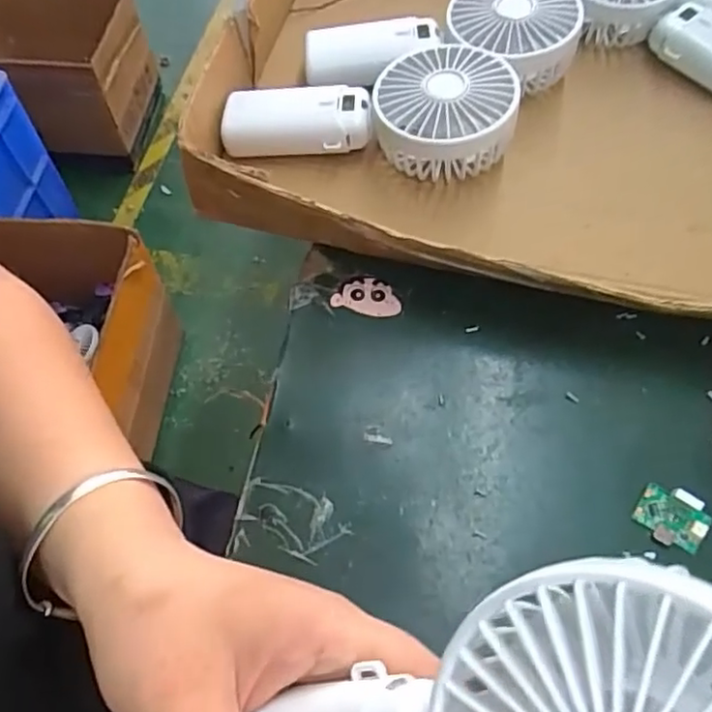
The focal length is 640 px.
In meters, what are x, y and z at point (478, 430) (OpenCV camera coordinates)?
(0.063, 0.039, 0.330)

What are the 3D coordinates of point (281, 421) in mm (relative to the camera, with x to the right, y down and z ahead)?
(-38, 34, 332)

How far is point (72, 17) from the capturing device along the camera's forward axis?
1354 millimetres

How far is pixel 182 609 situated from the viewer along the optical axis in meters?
0.20

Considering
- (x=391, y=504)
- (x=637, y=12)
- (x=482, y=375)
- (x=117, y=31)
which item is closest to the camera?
(x=391, y=504)

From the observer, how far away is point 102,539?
0.759ft

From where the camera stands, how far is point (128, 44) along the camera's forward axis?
128.9 cm

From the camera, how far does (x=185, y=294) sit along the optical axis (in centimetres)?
128.5

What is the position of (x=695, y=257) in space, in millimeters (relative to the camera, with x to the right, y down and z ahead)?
(208, -60, 391)

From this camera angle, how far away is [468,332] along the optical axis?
14.08 inches

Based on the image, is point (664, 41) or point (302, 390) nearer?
point (302, 390)

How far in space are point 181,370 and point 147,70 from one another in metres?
0.70

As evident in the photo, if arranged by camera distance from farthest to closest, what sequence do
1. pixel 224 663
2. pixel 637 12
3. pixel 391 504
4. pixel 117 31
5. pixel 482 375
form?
1. pixel 117 31
2. pixel 637 12
3. pixel 482 375
4. pixel 391 504
5. pixel 224 663

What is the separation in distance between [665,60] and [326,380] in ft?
1.09

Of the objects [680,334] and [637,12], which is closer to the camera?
[680,334]

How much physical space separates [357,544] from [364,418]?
0.06 meters

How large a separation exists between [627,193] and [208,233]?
3.408 ft

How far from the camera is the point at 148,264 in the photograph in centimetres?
99.4

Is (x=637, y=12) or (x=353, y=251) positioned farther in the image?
(x=637, y=12)

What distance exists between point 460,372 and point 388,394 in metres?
0.04

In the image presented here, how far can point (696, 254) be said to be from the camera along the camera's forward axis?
1.285 feet

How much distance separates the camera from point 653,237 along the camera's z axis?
400 millimetres

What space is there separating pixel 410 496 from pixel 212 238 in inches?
43.48
